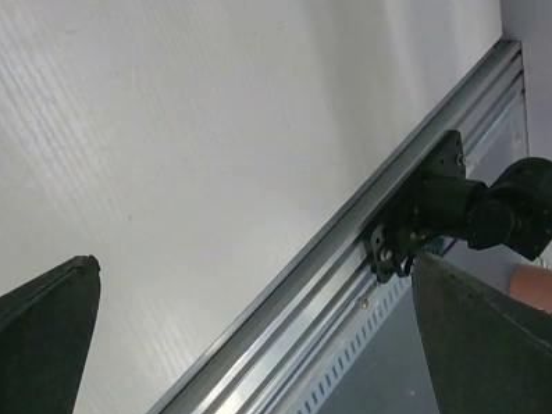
Q: Q: distance between pixel [282, 210] and pixel [377, 307], in centimetres?
A: 19.7 cm.
Q: I want to know how far pixel [196, 371] is from the camera. Report lengths in centimetres.
A: 39.6 cm.
Q: What's the range from the camera to pixel [377, 307], in centimetres?
A: 56.9 cm.
Q: What depth would a depth sensor at the camera report for pixel [17, 184], in centimetres?
A: 27.0 cm.
Q: So is pixel [441, 39] further from the camera than 30 cm, would you say? Answer yes or no.
A: Yes.
Q: Find the depth of pixel [282, 210]. Report lengths in centimetres.
A: 43.3 cm.
Q: How far back from the lens is pixel [157, 4], in centimetres?
A: 31.3 cm.
